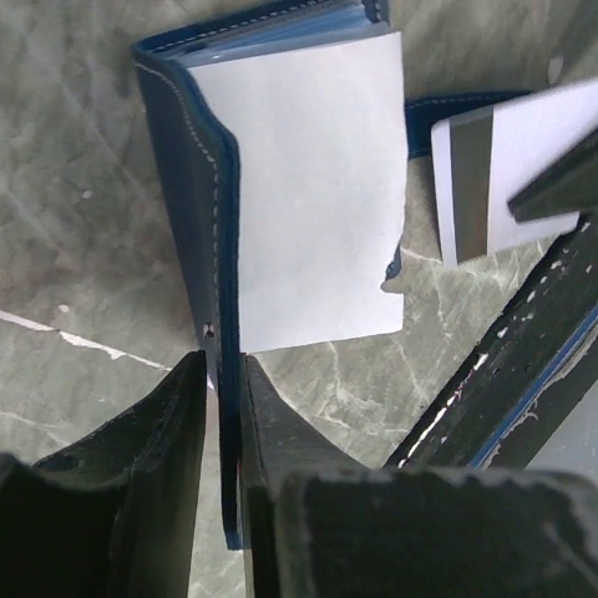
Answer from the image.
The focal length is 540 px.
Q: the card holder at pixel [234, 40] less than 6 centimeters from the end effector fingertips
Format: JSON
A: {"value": false}
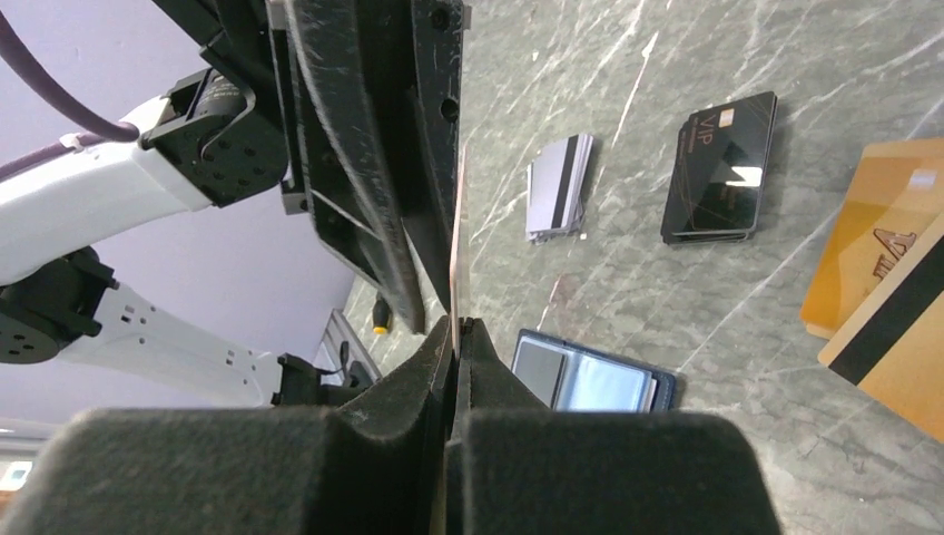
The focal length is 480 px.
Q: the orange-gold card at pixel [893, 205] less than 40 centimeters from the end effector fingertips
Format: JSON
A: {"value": true}
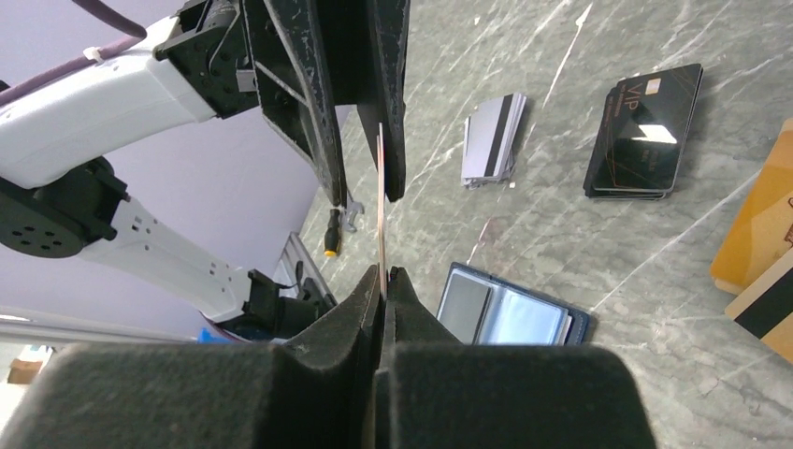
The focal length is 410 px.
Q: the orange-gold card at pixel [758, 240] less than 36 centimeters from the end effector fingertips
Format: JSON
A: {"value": true}
